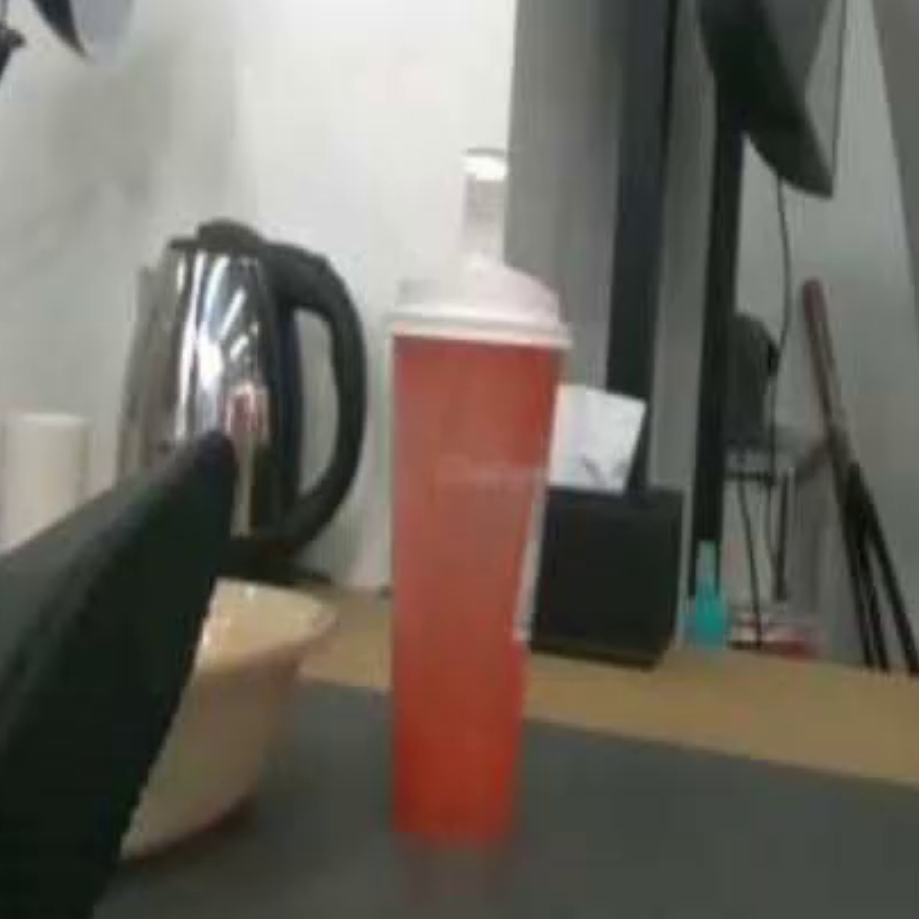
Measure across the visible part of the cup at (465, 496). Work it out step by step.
Physical span ≈ 6.6 cm
Edges: (392, 496), (540, 497)
Span in pixels = √((540 − 392)² + (497 − 496)²) = 148 px
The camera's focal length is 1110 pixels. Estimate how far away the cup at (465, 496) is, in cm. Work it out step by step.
Distance = focal length × physical span / span in pixels = 1110 × 6.6 / 148 = 49.5 cm
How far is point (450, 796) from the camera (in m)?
0.49
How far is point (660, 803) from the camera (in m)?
0.56
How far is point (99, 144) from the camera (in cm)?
108.7
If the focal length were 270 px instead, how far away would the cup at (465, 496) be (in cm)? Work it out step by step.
Distance = focal length × physical span / span in pixels = 270 × 6.6 / 148 = 12.0 cm
